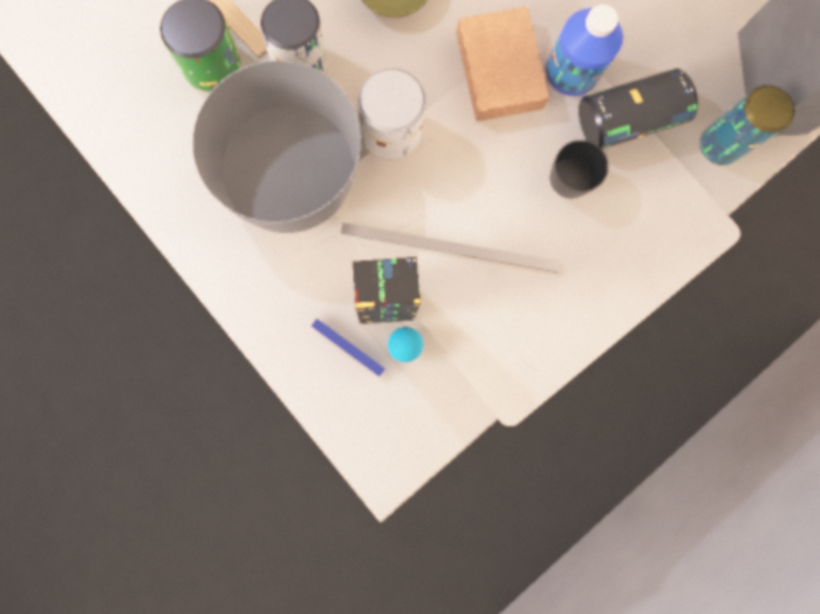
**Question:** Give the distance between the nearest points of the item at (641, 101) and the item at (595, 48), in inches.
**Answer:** 0.5

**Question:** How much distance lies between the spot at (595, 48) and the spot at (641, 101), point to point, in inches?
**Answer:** 3.6

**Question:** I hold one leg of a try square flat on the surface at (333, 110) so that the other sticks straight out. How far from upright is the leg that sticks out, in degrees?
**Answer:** 83

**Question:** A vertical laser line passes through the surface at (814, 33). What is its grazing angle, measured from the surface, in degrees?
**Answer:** 0

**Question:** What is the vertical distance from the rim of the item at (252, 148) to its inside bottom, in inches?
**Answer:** 4.4

